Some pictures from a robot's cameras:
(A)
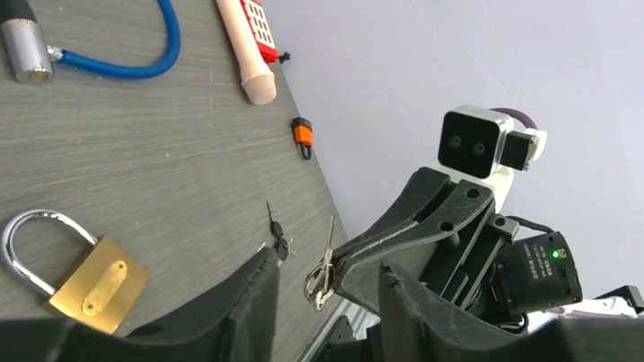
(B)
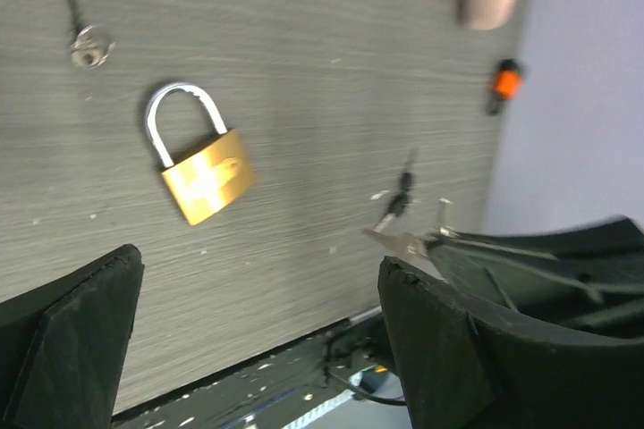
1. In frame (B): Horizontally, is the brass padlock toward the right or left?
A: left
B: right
A
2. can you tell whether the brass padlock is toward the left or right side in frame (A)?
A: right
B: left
B
